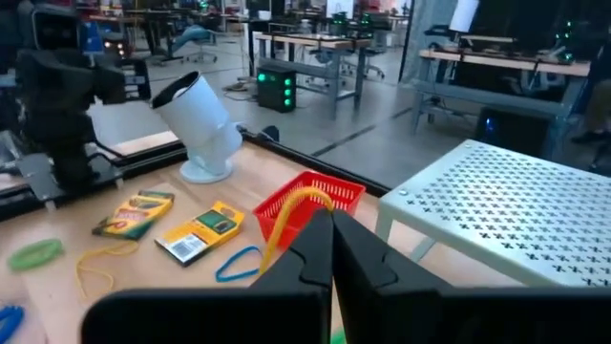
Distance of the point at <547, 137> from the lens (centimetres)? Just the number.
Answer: 250.1
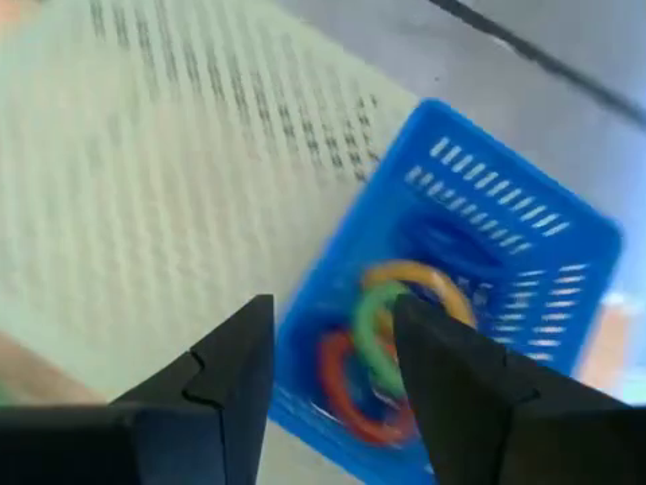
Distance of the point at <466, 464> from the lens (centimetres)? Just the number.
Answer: 7.3
